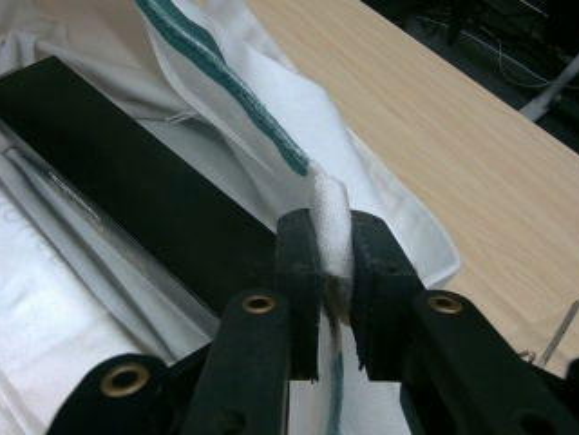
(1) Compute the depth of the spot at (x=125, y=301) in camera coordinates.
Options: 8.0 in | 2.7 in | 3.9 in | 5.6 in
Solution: 8.0 in
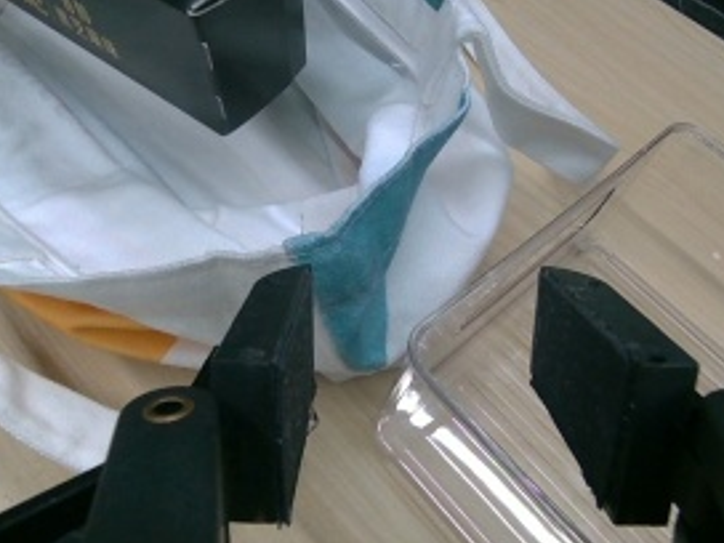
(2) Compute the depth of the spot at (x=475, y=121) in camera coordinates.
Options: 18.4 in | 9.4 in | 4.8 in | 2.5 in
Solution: 9.4 in
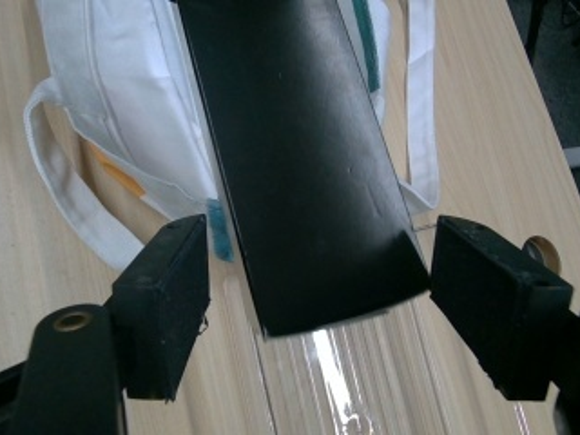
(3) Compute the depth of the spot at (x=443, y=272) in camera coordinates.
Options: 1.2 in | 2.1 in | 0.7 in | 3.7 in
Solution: 3.7 in
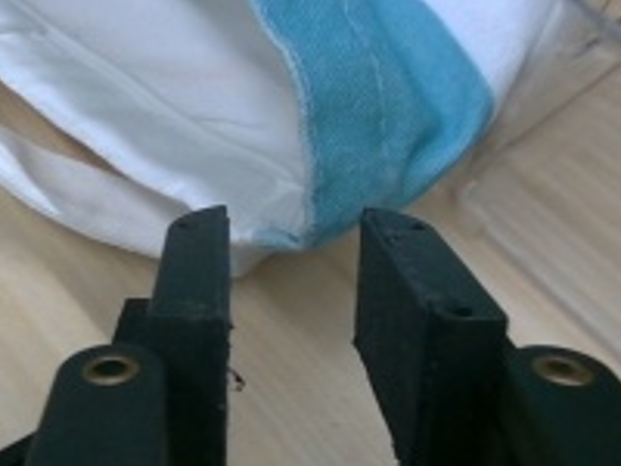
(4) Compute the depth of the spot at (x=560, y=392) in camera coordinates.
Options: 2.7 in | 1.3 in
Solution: 2.7 in
